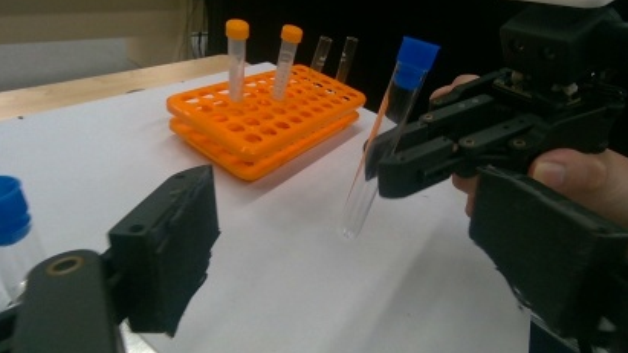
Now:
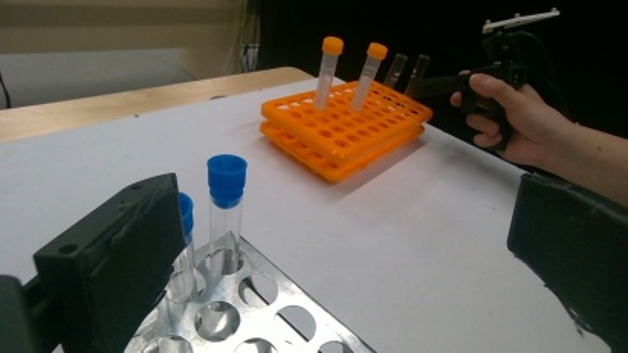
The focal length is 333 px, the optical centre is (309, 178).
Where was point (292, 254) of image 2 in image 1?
hidden
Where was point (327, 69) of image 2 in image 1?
[236, 56]
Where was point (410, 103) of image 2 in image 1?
[342, 88]
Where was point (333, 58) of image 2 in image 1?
[241, 44]
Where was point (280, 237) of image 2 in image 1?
hidden
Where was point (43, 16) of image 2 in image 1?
out of view
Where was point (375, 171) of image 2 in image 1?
[301, 165]
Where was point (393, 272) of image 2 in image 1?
[305, 279]
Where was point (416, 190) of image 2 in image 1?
[344, 182]
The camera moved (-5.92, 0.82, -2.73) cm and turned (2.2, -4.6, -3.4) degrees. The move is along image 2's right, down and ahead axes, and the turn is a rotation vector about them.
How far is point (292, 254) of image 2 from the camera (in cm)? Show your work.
Same point in image 1: hidden, so can't triangulate
Depth by eye ≈ 27.5 cm
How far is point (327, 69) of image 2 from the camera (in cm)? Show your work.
Same point in image 1: (236, 56)
Lens distortion: small
With the camera's turn undone = (236, 56) rotated by (-2.2, 4.6, 3.4) degrees = (271, 69)
Parallax in x = 271 - 327 = -56 px
Pixels from centre = 271 - 309 = -38 px
Depth = (focal length * move right - pixels from centre * move ahead) / parallax = (333 * (-5.92) - (-38) * (-2.73)) / (-56) = (-1971.36 - 103.74) / (-56) = -2075.1 / (-56) = 37.1 cm
